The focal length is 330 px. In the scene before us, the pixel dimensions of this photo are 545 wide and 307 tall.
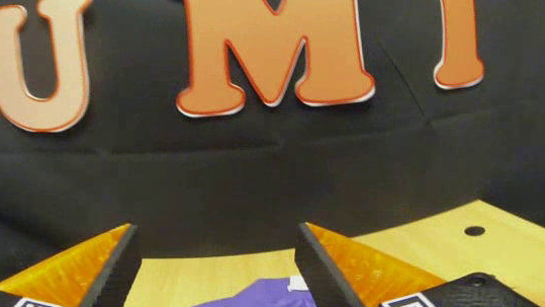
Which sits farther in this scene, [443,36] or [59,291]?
[443,36]

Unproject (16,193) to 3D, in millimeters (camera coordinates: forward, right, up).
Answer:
(618, -616, -147)

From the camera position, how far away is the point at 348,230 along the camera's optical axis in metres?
0.773

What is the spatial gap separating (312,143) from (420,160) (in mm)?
278

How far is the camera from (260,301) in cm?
56.9

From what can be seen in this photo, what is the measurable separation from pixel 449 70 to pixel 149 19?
662 millimetres

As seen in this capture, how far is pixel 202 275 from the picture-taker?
677mm

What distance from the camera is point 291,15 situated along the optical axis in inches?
21.46

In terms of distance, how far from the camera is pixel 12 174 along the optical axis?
602 mm

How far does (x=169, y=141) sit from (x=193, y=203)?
0.166m

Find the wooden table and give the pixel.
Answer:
(509, 261)

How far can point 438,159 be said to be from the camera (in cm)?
72.9

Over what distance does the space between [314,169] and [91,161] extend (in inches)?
18.89

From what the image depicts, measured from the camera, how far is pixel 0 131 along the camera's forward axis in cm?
56.7

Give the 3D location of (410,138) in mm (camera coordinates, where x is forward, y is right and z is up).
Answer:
(689, 312, 27)

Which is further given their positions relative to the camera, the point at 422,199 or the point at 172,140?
the point at 422,199

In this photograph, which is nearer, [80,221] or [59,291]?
[59,291]

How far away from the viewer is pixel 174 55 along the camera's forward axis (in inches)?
22.06
